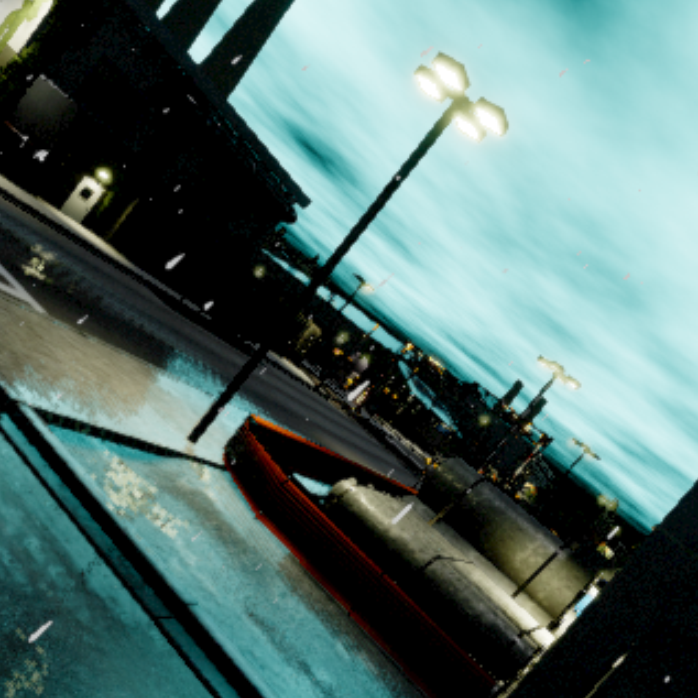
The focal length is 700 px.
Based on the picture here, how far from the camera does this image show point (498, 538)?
65.8 feet

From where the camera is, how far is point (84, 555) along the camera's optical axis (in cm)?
883

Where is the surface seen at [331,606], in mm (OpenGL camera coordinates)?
(-351, -5099, -13255)

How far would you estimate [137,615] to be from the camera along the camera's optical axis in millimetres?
8388

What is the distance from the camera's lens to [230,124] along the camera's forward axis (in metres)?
43.8

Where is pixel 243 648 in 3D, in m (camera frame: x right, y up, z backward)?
(-1.57, -4.47, -9.94)

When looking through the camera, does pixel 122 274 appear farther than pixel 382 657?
Yes

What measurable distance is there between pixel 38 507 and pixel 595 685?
934 cm

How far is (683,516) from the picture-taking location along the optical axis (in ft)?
38.4

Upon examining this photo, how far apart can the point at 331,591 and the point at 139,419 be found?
5.47m

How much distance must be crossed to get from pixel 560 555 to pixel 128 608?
1446cm

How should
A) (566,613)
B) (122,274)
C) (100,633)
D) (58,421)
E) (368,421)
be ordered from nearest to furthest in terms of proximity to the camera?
(100,633)
(58,421)
(566,613)
(122,274)
(368,421)

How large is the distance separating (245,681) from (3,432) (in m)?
5.23

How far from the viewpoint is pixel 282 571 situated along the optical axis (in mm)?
13160

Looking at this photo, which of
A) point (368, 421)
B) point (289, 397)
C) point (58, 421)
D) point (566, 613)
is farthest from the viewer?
point (368, 421)

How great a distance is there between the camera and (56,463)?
1036 centimetres

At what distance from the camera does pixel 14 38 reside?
34164 millimetres

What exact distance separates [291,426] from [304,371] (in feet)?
116

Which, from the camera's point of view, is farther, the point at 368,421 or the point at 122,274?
the point at 368,421

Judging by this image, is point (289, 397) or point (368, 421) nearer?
point (289, 397)

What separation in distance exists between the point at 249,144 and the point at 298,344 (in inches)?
954

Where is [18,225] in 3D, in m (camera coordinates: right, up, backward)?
(-12.59, 4.46, -28.03)

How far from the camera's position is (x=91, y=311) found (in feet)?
76.0
